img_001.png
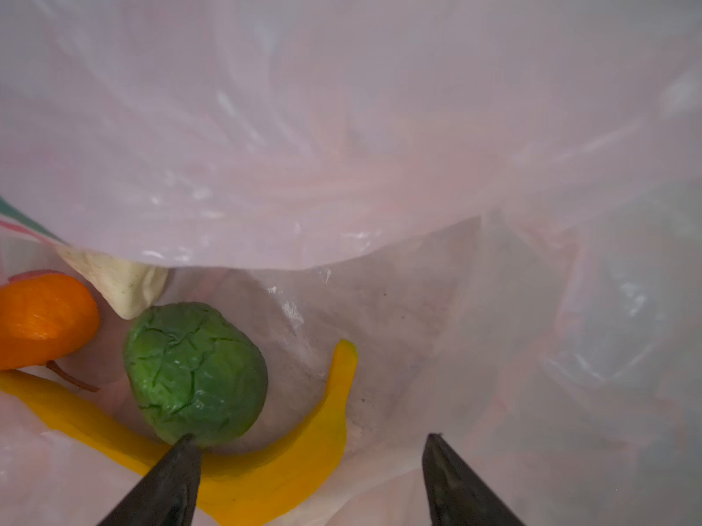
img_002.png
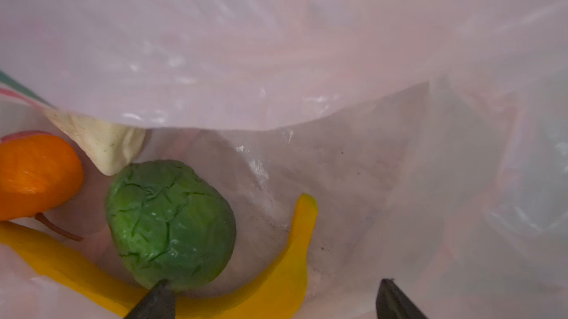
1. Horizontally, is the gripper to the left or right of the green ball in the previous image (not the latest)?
Right.
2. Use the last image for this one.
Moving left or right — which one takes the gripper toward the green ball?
Left.
